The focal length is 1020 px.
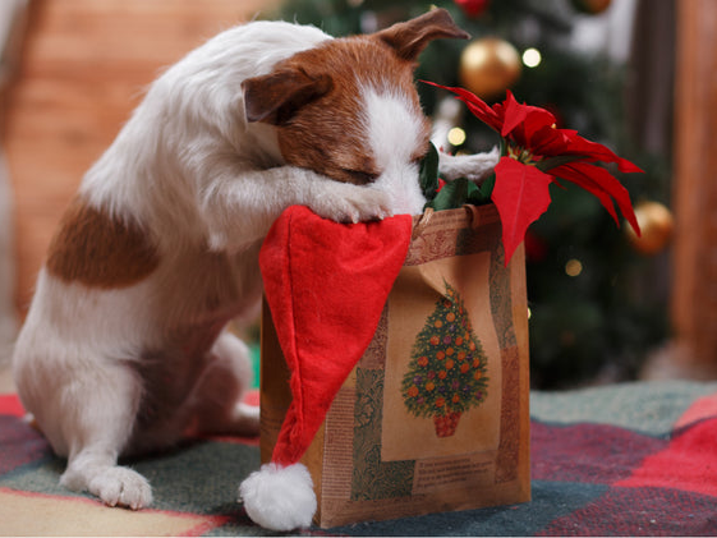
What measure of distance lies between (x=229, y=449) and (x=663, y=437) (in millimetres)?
687

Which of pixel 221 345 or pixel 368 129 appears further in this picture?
pixel 221 345

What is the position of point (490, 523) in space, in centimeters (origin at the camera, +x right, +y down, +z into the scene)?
(16, 31, 123)

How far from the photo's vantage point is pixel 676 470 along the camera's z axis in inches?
56.8

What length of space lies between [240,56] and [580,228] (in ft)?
4.84

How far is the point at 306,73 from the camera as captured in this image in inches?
46.7

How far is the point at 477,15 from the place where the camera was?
7.66 ft

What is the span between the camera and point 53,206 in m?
3.53

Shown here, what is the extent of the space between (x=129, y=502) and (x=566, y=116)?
1615mm

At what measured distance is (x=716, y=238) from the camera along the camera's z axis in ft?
10.1

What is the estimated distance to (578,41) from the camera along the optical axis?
2947 mm

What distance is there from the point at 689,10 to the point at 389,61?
2.13 metres

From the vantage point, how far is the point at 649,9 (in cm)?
327

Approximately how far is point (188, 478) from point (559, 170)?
668 mm

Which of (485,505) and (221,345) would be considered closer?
(485,505)

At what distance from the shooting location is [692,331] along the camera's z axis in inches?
126

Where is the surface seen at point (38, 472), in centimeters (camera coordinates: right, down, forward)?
(-46, 29, 146)

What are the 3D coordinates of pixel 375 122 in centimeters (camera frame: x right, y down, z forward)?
(2, -17, 120)

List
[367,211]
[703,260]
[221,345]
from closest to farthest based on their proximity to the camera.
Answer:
[367,211] → [221,345] → [703,260]

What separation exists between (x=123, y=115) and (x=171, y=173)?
87.6 inches

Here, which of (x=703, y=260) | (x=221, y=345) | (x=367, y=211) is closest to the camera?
(x=367, y=211)

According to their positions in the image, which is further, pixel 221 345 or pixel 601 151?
pixel 221 345

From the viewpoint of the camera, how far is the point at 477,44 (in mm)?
2197
